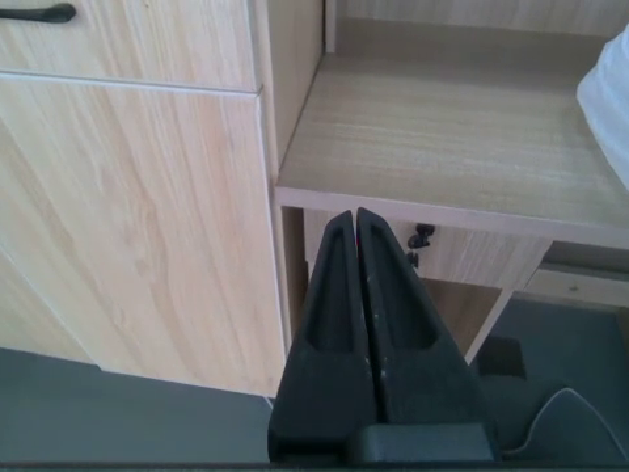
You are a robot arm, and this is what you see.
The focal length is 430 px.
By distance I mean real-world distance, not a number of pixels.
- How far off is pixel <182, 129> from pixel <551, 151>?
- 43.1 cm
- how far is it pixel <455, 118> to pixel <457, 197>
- 13.9 cm
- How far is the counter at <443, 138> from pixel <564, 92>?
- 20.6 cm
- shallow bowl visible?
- No
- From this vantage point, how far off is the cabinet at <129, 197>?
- 52.0 cm
